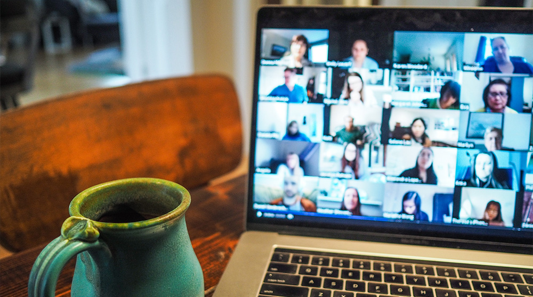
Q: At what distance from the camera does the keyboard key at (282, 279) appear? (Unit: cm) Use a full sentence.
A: The keyboard key at (282, 279) has a depth from the camera of 49.6 centimetres.
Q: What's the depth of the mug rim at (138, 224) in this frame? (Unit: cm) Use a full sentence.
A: The z-distance from the camera to the mug rim at (138, 224) is 38.8 centimetres.
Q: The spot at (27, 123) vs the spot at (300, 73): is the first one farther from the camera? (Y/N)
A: Y
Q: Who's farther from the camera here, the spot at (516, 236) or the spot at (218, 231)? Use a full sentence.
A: Comparing the spot at (218, 231) and the spot at (516, 236), the more distant object is the spot at (218, 231).
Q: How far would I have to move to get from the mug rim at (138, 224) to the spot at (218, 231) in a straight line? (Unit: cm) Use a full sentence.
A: Taking depth into account, the mug rim at (138, 224) and the spot at (218, 231) are 23.0 centimetres apart.
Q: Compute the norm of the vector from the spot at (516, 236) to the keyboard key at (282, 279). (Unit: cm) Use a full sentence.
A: Measured point to point, the spot at (516, 236) and the keyboard key at (282, 279) are 21.3 centimetres apart.
